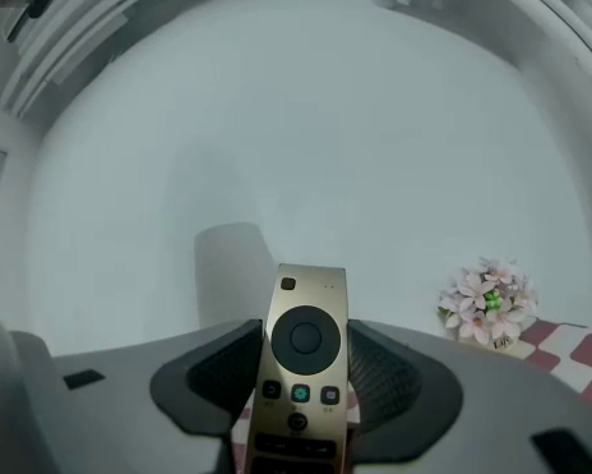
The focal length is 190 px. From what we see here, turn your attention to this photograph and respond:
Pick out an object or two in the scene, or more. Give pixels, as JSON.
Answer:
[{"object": "remote control", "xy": [299, 414]}]

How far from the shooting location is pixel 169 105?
52.7 centimetres

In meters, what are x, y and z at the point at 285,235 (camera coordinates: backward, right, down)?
(-0.414, -0.023, -0.003)

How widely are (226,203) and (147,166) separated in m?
0.336

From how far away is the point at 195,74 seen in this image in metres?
0.530

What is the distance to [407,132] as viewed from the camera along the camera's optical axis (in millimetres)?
401

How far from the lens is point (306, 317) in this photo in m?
0.105

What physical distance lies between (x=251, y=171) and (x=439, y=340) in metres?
0.460

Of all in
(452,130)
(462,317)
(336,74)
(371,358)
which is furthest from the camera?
(336,74)

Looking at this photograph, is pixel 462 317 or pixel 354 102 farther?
pixel 354 102

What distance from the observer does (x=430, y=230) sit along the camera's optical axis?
1.210 feet

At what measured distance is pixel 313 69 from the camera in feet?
1.518

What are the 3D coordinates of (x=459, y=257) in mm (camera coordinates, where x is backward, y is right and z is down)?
(-350, 362, 49)

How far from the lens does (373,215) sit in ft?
1.286

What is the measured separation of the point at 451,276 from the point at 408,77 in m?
0.566

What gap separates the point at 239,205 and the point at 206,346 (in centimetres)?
39.7

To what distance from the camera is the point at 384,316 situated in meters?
0.363

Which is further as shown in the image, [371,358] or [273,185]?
[273,185]
